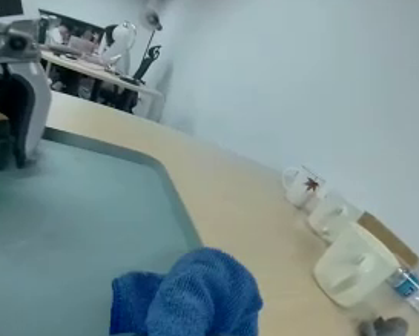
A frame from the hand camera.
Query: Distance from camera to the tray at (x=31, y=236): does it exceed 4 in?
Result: Yes.
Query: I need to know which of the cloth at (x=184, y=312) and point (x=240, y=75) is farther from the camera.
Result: Probably point (x=240, y=75).
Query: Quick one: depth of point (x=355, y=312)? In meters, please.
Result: Estimated at 0.251 m.
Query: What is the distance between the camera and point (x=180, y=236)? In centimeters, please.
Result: Point (x=180, y=236) sits about 22.7 cm away.
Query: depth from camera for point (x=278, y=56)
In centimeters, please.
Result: That's 135.1 cm.
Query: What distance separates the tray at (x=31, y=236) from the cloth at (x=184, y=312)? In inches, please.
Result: 5.1 in
